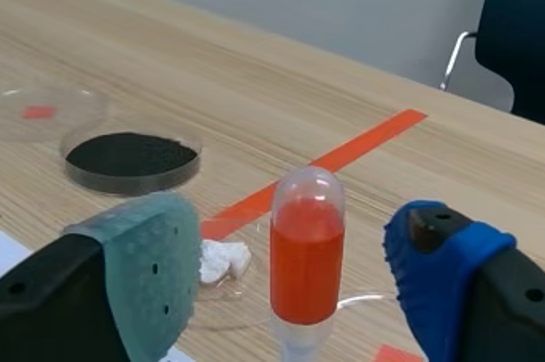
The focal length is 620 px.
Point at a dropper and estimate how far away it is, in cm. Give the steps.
Location: (305, 231)
Opposite edges: (272, 327), (331, 327)
Size in the image = 331 - 272 = 59 px
Real size: about 1.1 cm
Distance = focal length * real size / size in the image = 620 * 1.1 / 59 = 11.6 cm
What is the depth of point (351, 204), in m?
0.402
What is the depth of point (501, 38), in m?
1.093
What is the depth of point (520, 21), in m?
1.073
